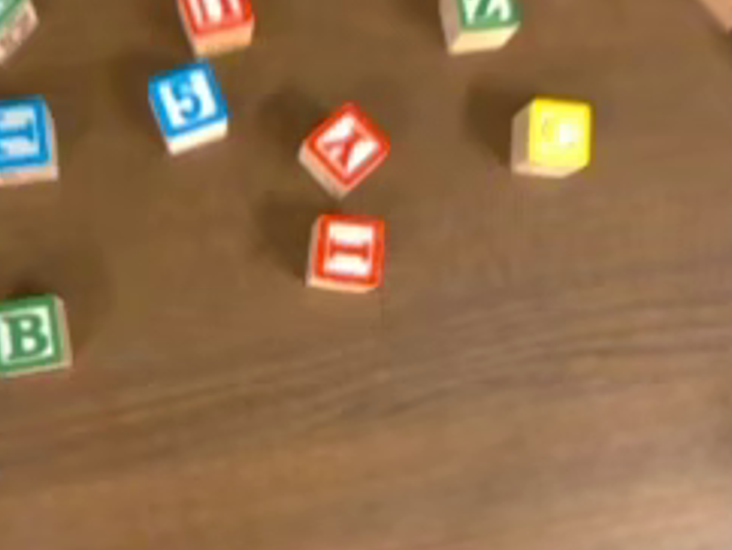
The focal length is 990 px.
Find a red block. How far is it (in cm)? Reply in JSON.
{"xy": [343, 152], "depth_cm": 46.1}
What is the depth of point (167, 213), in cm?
47.4
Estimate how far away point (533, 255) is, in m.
0.494
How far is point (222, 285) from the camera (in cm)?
47.0
